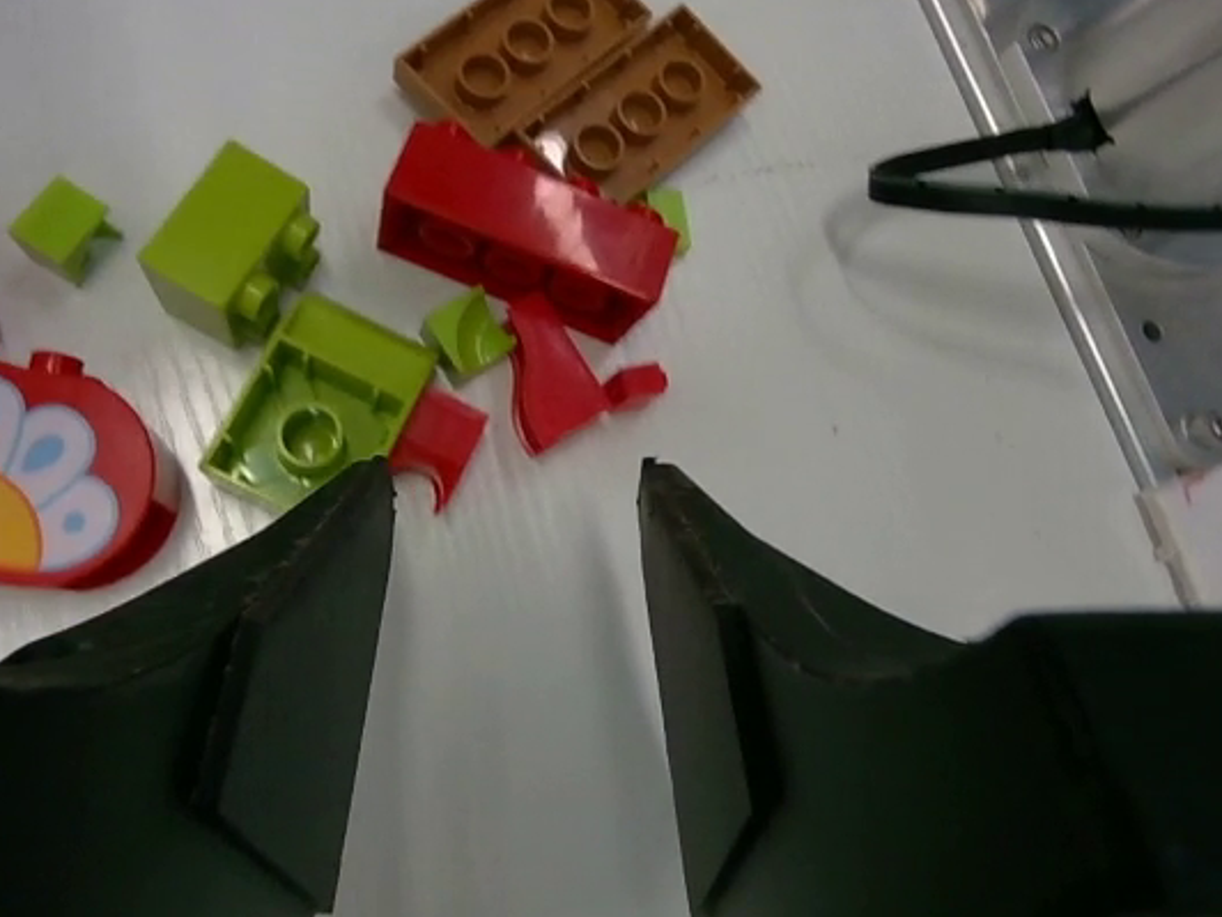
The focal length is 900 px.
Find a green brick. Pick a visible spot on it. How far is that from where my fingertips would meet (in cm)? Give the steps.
Where the fingertips would meet: pixel (512, 488), depth ≈ 14.9 cm
Green brick: pixel (235, 242), depth ≈ 17.7 cm
Forward = object depth - fingertip depth = 17.7 - 14.9 = 2.8 cm
Right of the fingertips ≈ -5.6 cm
Down from the fingertips ≈ -4.5 cm
Total distance = √(forward² + right² + down²) = √(2.8² + (-5.6)² + (-4.5)²) = 7.7 cm
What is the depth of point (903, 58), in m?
0.270
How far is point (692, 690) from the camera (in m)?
0.099
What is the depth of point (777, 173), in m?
0.248
